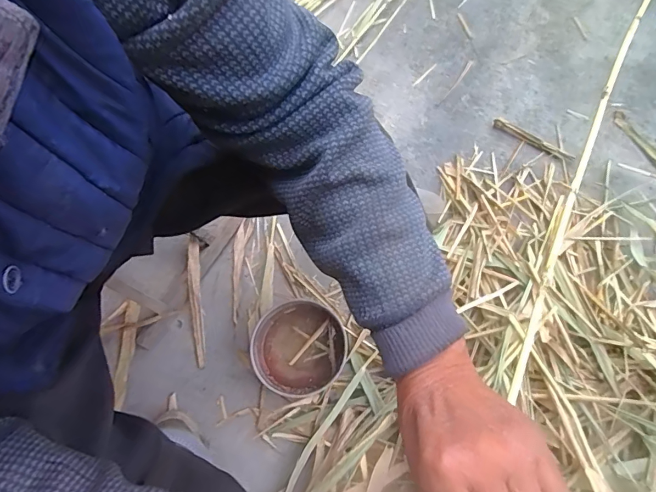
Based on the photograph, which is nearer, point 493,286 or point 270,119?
point 270,119

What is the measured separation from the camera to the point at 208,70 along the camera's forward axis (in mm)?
257

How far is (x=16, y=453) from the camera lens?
0.953ft

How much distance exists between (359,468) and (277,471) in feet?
0.469

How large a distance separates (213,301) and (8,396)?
49.4 centimetres

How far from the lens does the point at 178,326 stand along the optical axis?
0.835 meters

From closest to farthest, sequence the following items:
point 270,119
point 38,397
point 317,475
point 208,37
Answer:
point 208,37 → point 270,119 → point 38,397 → point 317,475

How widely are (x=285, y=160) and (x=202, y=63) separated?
8.6 centimetres

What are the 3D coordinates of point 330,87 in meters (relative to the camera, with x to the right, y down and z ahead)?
(0.002, -0.107, 0.292)

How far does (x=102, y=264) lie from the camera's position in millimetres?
314

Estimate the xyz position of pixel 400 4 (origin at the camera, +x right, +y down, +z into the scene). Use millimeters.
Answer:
(173, -573, 1012)

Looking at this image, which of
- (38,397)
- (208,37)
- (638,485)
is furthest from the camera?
(638,485)

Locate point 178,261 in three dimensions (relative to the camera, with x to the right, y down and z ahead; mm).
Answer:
(-295, 30, 887)

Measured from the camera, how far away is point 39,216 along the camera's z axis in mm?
238

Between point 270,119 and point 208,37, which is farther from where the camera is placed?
point 270,119

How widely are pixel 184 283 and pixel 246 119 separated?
61.1cm

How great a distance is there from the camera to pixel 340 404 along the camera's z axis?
2.437 ft

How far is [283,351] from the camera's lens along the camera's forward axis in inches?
31.18

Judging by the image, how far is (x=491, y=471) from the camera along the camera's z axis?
0.238 meters

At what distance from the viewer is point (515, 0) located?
995 millimetres

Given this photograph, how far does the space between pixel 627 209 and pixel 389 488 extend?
68.5cm

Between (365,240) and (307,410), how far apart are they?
1.810ft
